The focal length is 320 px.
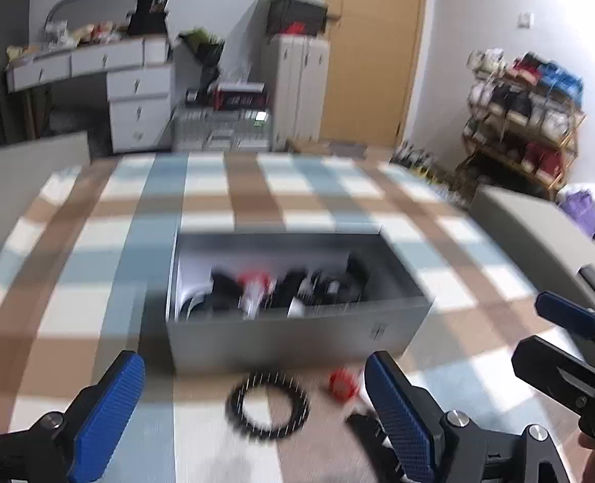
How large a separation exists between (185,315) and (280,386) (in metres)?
0.08

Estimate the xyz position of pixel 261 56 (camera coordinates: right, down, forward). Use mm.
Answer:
(-185, -1162, 1725)

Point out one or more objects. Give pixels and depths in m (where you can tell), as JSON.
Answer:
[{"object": "wooden door", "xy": [372, 29], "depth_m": 1.876}, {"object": "open grey box", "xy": [295, 341], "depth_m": 0.192}, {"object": "shoe rack", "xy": [520, 111]}, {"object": "long black strand", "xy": [387, 476]}, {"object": "black beaded bracelet", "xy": [268, 406]}, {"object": "white desk", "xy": [131, 75], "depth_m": 1.285}]

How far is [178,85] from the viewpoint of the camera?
172.3 cm

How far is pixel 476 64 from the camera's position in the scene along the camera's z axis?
132.3 centimetres

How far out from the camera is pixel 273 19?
5.022 ft

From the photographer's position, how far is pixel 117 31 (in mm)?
1253

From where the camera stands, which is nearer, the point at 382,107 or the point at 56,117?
the point at 56,117

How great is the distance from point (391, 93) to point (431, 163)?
68.3cm

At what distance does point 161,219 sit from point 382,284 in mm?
263

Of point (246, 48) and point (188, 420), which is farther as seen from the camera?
point (246, 48)

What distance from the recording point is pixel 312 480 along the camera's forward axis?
149mm

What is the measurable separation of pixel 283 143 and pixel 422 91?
1.37 metres

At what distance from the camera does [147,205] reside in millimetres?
381

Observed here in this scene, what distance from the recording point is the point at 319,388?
0.21 m

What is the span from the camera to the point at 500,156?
1.33 meters

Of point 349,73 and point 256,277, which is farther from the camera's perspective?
point 349,73

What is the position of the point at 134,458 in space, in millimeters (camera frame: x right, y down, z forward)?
(-94, 129, 138)
